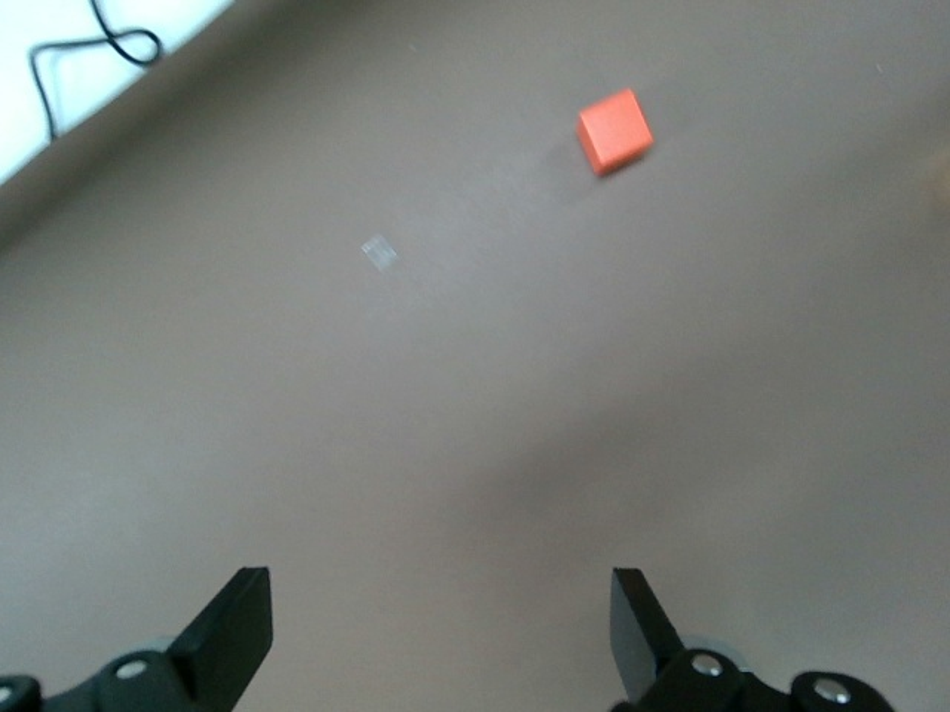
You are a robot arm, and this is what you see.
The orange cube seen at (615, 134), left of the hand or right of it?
right
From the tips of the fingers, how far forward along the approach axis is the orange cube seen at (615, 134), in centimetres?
35
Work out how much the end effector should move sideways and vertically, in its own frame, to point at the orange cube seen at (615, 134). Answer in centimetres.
13 right, 23 up
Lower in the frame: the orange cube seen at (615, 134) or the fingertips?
the fingertips
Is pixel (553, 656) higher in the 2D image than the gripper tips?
no
